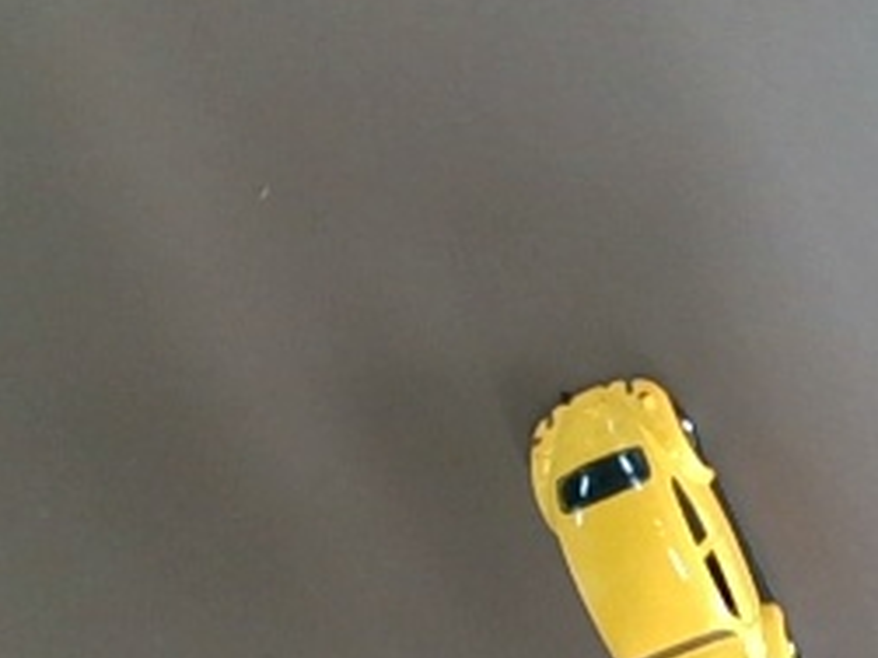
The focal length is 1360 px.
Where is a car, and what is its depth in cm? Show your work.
Position in the image: (669, 621)
Endpoints: (586, 604), (737, 532)
Size in the image = sqrt((737 - 586)**2 + (604 - 532)**2) = 167 px
Physical size ~ 4.6 cm
Depth = focal length * physical size / size in the image = 1360 * 4.6 / 167 = 37.5 cm
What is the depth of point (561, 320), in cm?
38.3
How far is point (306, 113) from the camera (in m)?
0.388
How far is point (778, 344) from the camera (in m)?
0.373
